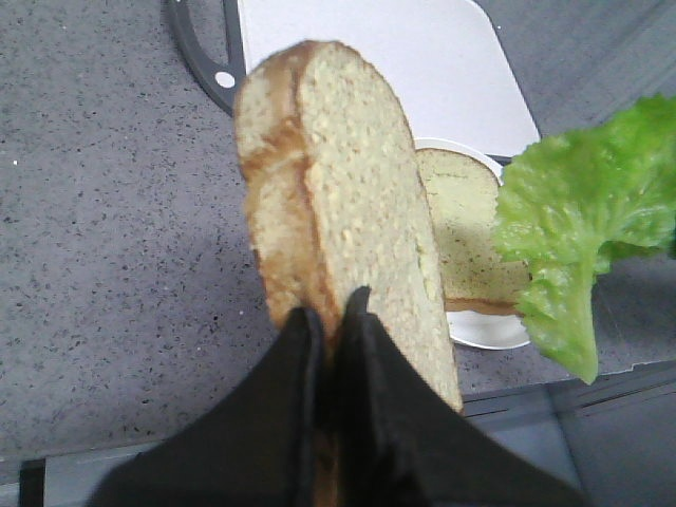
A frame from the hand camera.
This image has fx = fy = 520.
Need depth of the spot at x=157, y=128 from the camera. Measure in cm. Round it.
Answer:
36 cm.
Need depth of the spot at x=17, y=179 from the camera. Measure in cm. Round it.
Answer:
31 cm.
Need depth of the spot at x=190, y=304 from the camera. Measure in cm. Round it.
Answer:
31 cm.
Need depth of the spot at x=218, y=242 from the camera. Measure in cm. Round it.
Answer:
34 cm.
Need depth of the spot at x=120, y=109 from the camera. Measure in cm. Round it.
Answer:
36 cm.
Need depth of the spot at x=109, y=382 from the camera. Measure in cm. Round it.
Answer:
27 cm.
